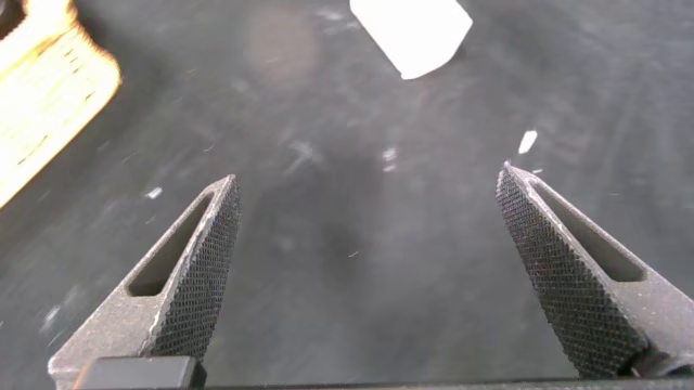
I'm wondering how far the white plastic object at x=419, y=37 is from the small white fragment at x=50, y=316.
27.8 centimetres
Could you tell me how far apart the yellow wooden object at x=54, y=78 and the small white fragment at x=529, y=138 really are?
30.9 centimetres
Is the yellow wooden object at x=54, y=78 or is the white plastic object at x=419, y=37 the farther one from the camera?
the white plastic object
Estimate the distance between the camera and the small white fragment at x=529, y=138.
26.3 centimetres
